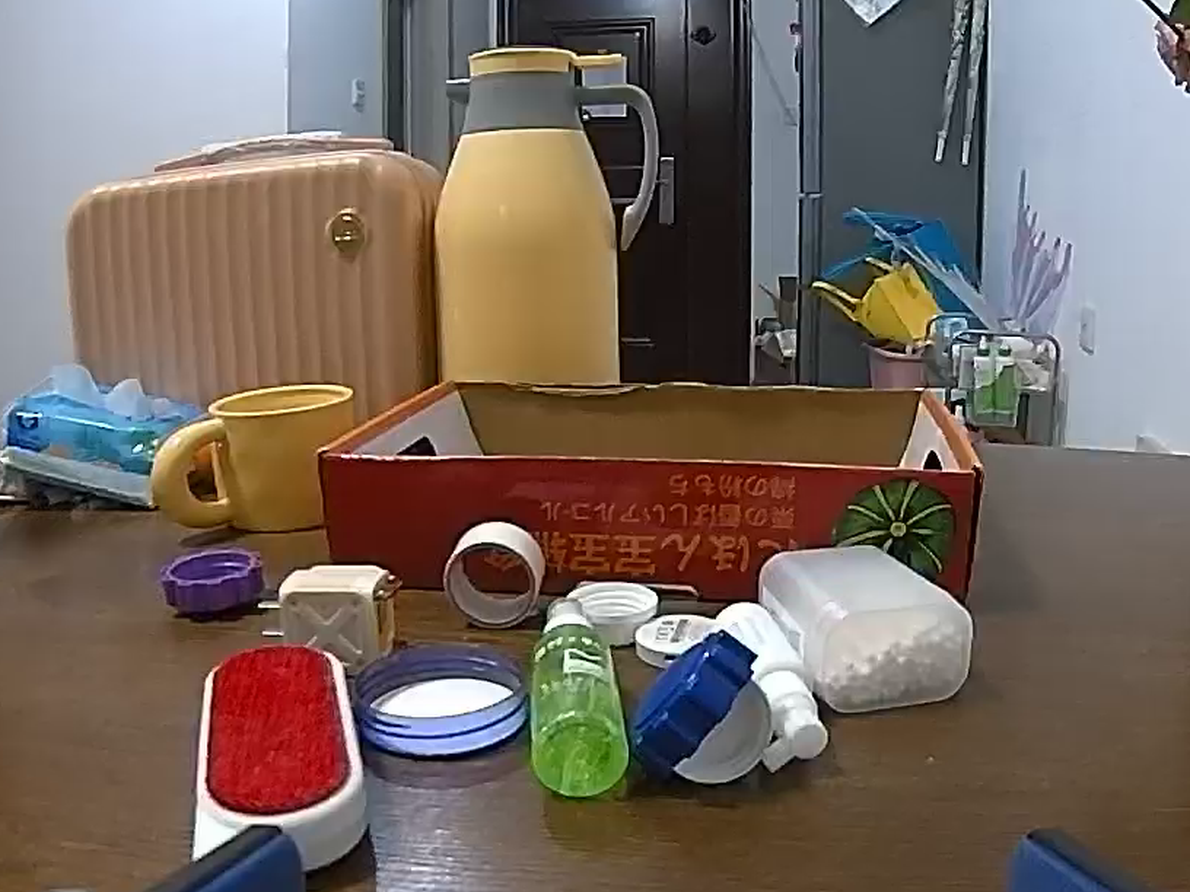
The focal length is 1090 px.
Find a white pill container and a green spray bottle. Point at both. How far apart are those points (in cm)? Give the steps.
White pill container: pixel (869, 628), depth ≈ 40.8 cm
Green spray bottle: pixel (576, 719), depth ≈ 35.3 cm
Difference in the image plane ≈ 11.0 cm
Depth difference = 40.8 − 35.3 = 5.5 cm
Distance = √(difference in the image plane² + depth difference²) = √(11.0² + 5.5²) = 12.3 cm
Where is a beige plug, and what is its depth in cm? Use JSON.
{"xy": [336, 617], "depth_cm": 44.1}
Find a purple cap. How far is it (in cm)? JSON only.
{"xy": [210, 580], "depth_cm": 51.2}
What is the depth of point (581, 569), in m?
0.53
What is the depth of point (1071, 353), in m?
2.15
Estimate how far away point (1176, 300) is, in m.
1.53
